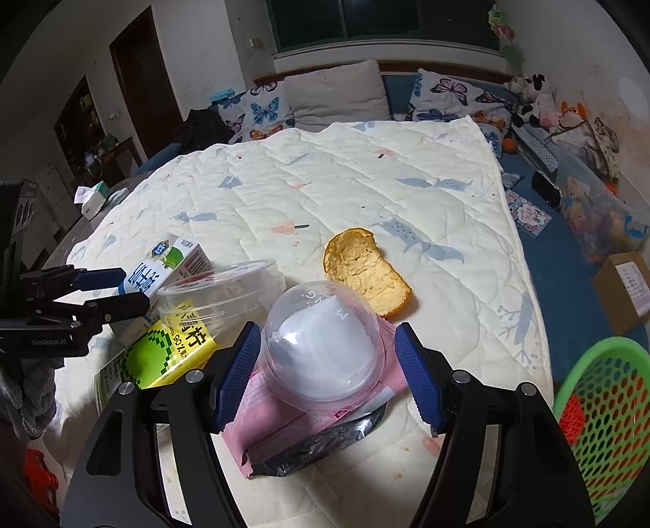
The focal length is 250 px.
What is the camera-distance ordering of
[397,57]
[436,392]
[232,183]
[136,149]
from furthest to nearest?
1. [136,149]
2. [397,57]
3. [232,183]
4. [436,392]

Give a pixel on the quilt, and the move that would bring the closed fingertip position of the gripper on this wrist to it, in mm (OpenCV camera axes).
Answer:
(345, 183), offset (22, -134, 169)

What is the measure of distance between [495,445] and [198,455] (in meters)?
0.148

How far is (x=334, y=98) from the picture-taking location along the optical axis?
1207mm

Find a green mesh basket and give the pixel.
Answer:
(601, 410)

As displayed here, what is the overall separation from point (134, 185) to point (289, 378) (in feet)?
2.588

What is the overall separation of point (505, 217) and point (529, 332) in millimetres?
136

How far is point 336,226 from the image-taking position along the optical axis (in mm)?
242

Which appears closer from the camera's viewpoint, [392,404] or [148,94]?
[392,404]

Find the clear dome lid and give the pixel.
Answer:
[325,345]

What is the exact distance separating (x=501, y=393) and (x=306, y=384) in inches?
3.47

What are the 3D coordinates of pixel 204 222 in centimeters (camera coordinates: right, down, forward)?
(-15.9, -5.2, 29.6)

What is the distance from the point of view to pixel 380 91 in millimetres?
1145

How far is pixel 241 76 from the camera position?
142.4 cm

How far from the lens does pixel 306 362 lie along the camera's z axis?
0.393 feet

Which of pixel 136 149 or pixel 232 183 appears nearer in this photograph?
pixel 232 183

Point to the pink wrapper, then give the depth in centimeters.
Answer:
[276,418], 10.3 centimeters

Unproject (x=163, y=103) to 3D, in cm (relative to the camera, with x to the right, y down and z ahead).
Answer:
(-156.4, -151.7, 165.2)

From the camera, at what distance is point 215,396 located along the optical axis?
66 millimetres

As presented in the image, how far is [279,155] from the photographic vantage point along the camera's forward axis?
1.341 ft

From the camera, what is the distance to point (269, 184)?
13.09 inches
